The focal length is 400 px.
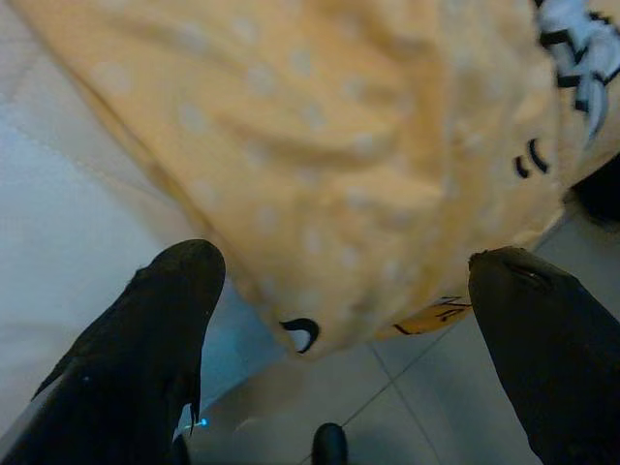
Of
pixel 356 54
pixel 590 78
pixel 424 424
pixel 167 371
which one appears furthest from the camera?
pixel 424 424

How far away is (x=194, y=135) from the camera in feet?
0.500

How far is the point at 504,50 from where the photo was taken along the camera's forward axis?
0.203 meters

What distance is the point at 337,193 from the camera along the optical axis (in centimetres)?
18.3

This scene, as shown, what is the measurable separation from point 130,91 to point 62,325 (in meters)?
0.090

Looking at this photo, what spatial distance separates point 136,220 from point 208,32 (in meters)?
0.080

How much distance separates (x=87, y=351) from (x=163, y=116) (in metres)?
0.110

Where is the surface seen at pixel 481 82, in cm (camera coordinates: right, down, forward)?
(8.4, -7.7, 19.8)

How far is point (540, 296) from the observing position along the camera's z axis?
0.248 feet

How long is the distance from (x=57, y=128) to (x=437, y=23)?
165mm

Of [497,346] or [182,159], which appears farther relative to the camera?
[182,159]

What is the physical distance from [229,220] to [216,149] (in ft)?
0.094

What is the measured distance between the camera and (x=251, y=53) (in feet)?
0.539

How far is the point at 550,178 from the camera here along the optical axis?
0.248m

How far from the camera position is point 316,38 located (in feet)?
0.572

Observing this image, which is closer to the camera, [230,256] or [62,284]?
[62,284]

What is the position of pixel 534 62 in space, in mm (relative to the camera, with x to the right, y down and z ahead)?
(121, -96, 217)

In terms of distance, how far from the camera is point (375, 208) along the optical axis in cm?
19.3

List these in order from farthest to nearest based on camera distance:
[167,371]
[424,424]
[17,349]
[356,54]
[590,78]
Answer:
[424,424]
[590,78]
[356,54]
[17,349]
[167,371]

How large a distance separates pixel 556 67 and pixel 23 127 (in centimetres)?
26.1

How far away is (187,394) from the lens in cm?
8.0

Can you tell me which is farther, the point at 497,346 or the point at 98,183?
the point at 98,183

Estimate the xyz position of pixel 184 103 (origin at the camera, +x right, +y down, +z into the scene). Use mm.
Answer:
(-50, -51, 150)
